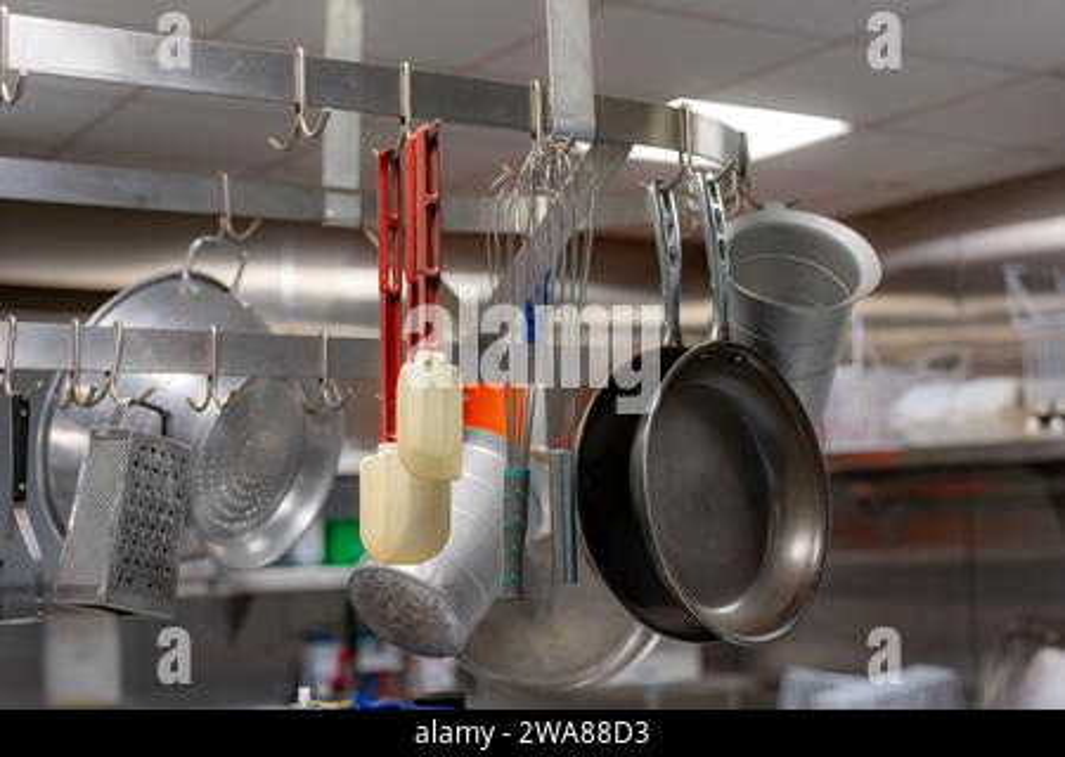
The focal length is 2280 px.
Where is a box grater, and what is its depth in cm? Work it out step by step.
Position in the image: (126, 521)
Opposite edges: (112, 609), (145, 403)
Size in pixels = sqrt((145 - 112)^2 + (609 - 403)^2) = 209 px
True size: about 19.9 cm
Depth = focal length * true size / size in pixels = 2280 * 19.9 / 209 = 217.1 cm
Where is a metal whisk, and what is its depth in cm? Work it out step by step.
Position in the image: (554, 322)
Opposite edges: (517, 592), (536, 81)
Size in pixels = sqrt((536 - 517)^2 + (592 - 81)^2) = 511 px
True size: about 49.4 cm
Depth = focal length * true size / size in pixels = 2280 * 49.4 / 511 = 220.4 cm
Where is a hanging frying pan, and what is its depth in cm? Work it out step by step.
Position in the image: (732, 479)
Opposite edges: (699, 180), (751, 639)
Size in pixels = sqrt((751 - 699)^2 + (639 - 180)^2) = 462 px
True size: about 44.9 cm
Depth = focal length * true size / size in pixels = 2280 * 44.9 / 462 = 221.6 cm
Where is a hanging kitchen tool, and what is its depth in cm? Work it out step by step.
Position in the image: (566, 332)
Opposite edges: (566, 143), (566, 583)
Size in pixels = 583 - 143 = 440 px
True size: about 42.5 cm
Depth = focal length * true size / size in pixels = 2280 * 42.5 / 440 = 220.2 cm
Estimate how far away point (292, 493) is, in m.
2.727
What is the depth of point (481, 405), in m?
2.433
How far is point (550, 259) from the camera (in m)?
2.167
